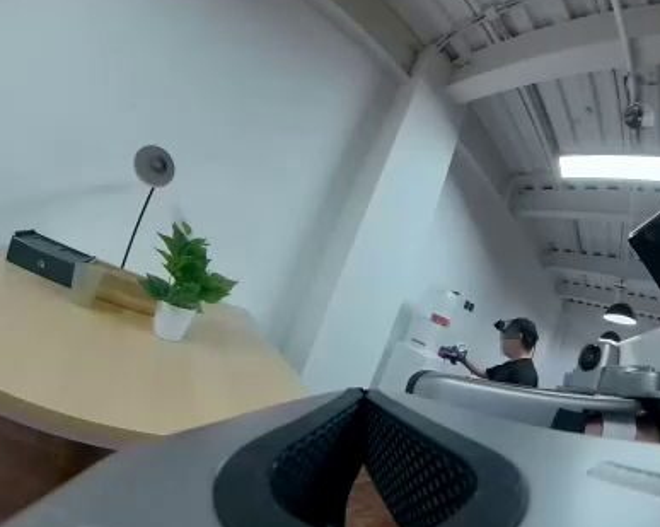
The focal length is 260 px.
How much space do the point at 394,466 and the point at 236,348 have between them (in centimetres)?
81.3

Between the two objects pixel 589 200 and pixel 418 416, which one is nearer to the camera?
pixel 418 416

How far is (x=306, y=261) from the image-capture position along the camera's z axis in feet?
5.15

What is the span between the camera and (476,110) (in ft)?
6.93

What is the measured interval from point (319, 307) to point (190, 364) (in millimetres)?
928

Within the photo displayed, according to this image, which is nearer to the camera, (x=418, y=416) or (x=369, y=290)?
(x=418, y=416)

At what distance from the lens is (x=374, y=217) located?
1486mm

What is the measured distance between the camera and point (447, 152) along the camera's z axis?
5.819 ft

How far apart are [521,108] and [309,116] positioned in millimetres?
1993

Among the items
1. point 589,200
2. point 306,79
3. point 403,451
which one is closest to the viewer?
point 403,451

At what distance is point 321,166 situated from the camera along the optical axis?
60.18 inches

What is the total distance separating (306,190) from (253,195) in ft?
1.04

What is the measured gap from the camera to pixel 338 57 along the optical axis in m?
1.45

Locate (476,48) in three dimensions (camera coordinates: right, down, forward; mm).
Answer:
(1095, -1710, 1484)

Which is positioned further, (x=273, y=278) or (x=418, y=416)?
(x=273, y=278)

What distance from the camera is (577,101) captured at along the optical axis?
4.530 ft

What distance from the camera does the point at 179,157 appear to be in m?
1.13

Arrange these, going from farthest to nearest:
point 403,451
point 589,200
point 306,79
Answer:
point 589,200, point 306,79, point 403,451

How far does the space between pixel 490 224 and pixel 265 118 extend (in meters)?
2.64

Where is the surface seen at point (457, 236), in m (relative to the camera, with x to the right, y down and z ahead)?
(1.265, -0.280, 2.362)

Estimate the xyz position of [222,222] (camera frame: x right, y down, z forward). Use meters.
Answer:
(-0.554, -0.211, 1.289)

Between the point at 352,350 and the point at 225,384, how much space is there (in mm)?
1069

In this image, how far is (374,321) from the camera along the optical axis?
157.4cm
